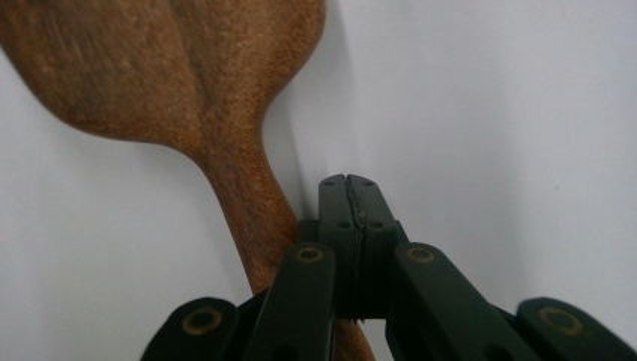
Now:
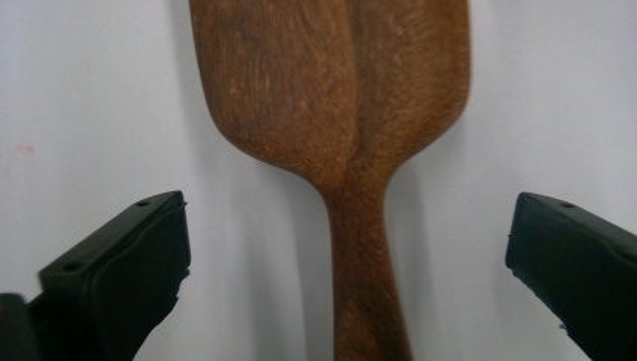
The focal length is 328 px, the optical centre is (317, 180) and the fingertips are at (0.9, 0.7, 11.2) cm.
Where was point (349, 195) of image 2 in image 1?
[215, 152]
